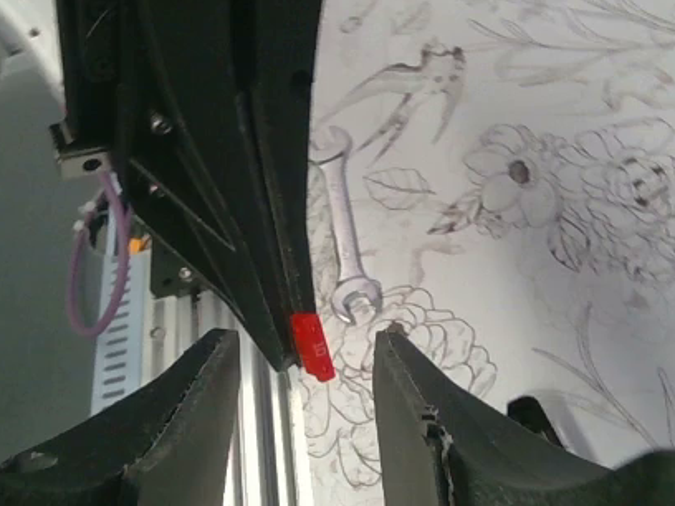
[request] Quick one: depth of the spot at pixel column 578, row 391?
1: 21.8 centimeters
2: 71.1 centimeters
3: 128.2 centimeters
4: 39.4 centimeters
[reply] 4
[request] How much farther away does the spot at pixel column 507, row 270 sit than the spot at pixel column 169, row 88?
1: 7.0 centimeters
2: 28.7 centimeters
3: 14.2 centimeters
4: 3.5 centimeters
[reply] 2
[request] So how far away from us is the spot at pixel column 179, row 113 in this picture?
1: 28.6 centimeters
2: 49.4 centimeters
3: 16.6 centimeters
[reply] 3
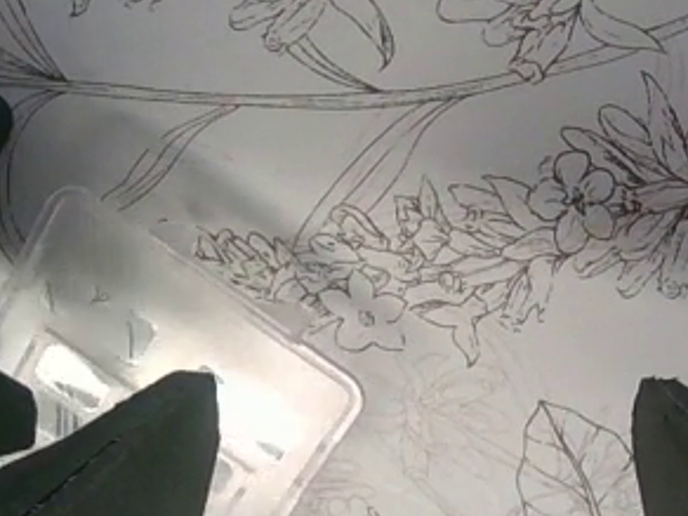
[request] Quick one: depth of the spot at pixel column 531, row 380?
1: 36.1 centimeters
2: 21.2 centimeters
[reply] 2
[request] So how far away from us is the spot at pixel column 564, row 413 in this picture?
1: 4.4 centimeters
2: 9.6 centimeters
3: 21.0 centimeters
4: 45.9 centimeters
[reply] 3
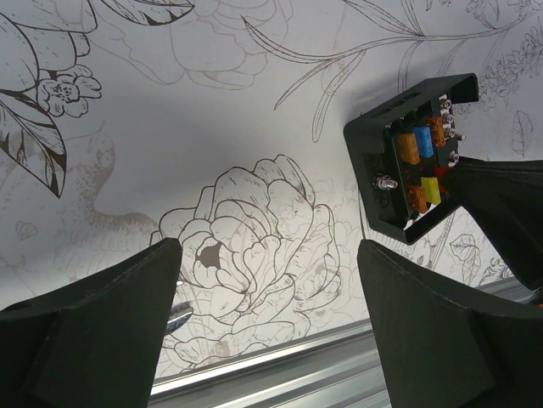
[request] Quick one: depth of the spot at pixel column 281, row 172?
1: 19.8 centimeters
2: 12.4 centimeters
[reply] 1
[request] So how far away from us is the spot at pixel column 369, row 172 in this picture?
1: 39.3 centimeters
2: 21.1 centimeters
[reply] 2
